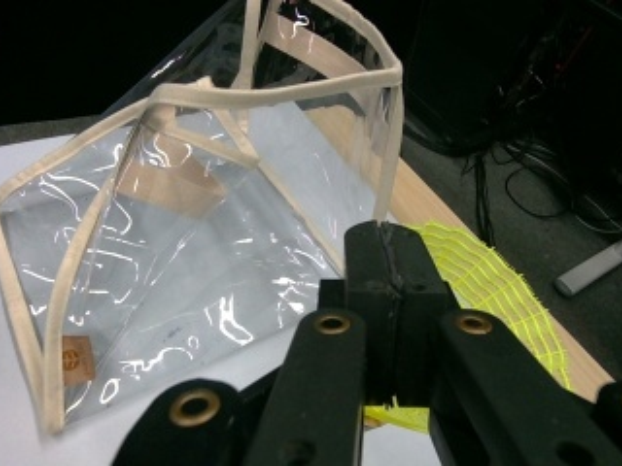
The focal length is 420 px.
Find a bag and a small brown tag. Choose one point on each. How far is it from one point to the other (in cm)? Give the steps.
Bag: pixel (164, 230), depth ≈ 37.4 cm
Small brown tag: pixel (76, 354), depth ≈ 27.1 cm
Difference in the image plane ≈ 8.2 cm
Depth difference = 37.4 - 27.1 = 10.3 cm
Distance = √(difference in the image plane² + depth difference²) = √(8.2² + 10.3²) = 13.2 cm
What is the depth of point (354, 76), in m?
0.231
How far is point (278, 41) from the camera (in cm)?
36.1
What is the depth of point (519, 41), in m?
1.360
